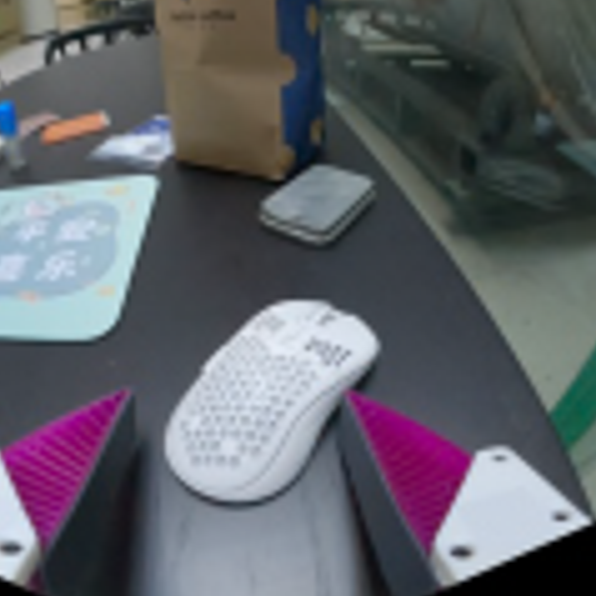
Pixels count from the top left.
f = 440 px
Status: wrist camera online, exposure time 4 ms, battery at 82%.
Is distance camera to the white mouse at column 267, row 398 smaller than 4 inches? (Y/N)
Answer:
N
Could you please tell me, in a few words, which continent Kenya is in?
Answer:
Kenya is in Africa
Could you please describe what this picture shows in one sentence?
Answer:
A gripper with magenta-sided fingers is positioned around a white computer mouse on a dark table, with a pale green mat, a brown and blue paper bag and a few other items nearby.
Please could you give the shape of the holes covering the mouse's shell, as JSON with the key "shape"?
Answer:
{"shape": "hexagonal"}
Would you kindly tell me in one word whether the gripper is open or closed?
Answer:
Open
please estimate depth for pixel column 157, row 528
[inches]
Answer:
6.6 inches
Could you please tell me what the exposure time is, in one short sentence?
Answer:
The exposure time is 4 ms.
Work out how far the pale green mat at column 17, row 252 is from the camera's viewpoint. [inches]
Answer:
12.3 inches
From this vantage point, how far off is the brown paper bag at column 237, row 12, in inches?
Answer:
11.7 inches
